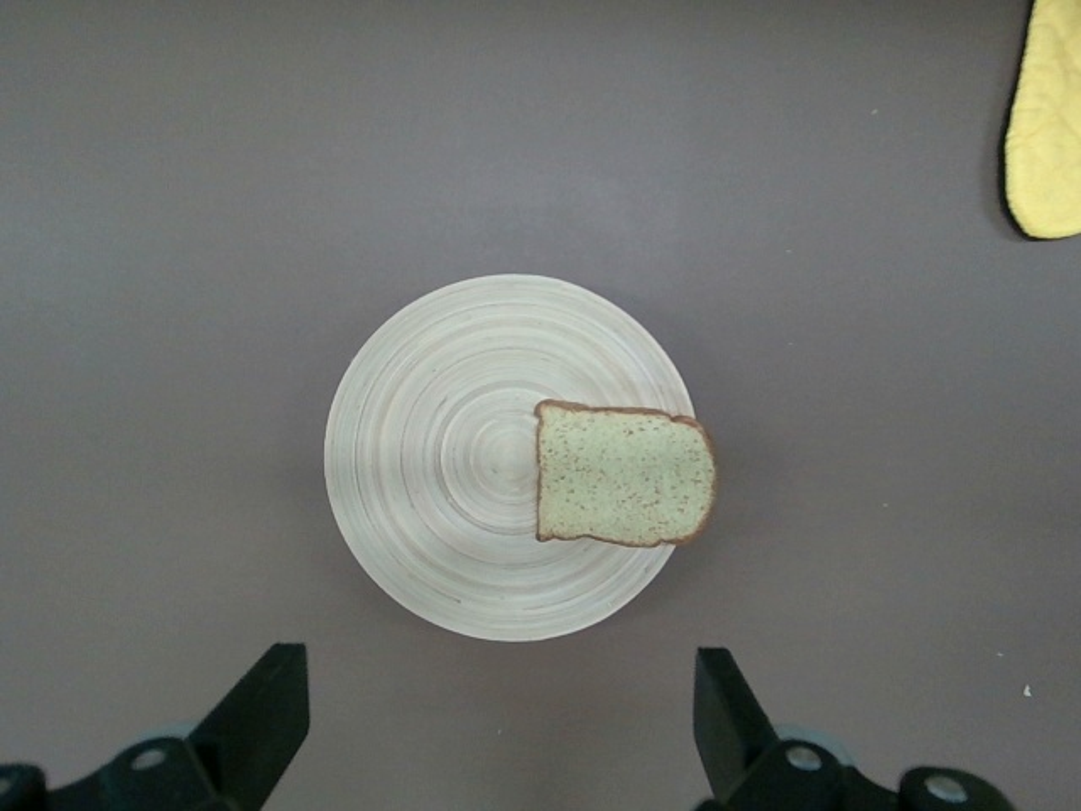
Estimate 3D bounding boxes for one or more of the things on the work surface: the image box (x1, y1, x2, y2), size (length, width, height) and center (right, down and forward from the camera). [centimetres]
white round plate: [324, 275, 693, 640], [29.5, 27.8, 3.6], [-3.2, 4.6, 54.3] cm

